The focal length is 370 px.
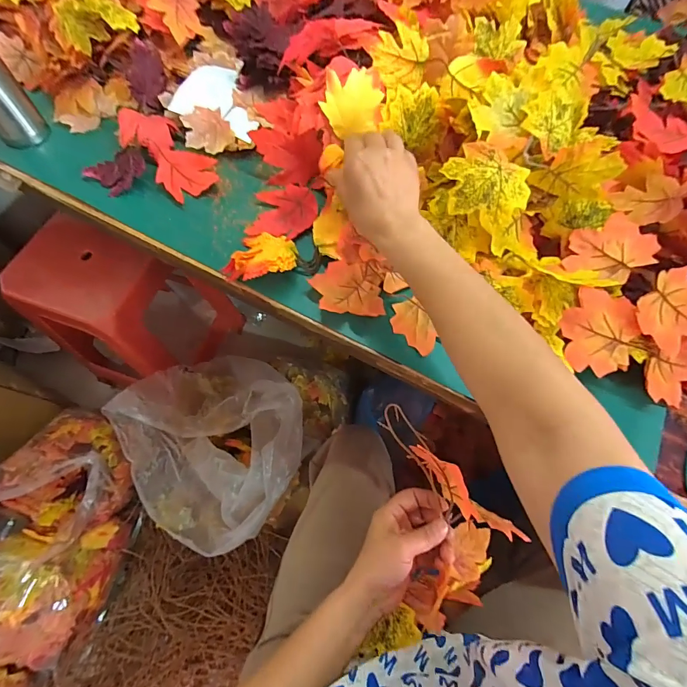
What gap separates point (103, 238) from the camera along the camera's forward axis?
775mm

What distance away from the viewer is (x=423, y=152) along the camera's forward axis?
47.2 centimetres

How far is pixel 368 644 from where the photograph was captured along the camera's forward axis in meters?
0.395

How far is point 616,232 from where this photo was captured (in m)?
0.417

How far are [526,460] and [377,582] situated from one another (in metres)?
0.200

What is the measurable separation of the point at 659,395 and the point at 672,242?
0.632 ft

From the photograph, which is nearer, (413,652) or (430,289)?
(430,289)

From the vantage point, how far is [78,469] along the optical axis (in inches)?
31.37

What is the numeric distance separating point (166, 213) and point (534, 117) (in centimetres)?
45.9

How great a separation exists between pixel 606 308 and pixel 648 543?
29.3cm

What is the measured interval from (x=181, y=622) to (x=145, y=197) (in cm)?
88.4

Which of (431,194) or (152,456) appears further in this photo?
(152,456)

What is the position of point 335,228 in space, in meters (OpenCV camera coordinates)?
(-0.010, -0.147, 0.475)

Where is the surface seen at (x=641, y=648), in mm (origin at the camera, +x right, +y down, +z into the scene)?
(131, 134, 162)

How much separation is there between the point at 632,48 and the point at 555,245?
0.488 meters

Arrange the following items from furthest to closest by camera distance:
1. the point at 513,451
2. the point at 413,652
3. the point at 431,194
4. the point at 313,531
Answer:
the point at 313,531, the point at 431,194, the point at 413,652, the point at 513,451

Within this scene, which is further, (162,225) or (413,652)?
(162,225)

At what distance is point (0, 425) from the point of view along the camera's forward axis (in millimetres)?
1053

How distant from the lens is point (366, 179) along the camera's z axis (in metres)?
0.355

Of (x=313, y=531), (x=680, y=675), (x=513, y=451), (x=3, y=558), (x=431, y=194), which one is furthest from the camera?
(x=3, y=558)

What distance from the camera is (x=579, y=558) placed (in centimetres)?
20.3

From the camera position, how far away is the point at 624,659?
0.167 meters

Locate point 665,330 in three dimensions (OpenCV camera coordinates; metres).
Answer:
(0.339, -0.014, 0.390)
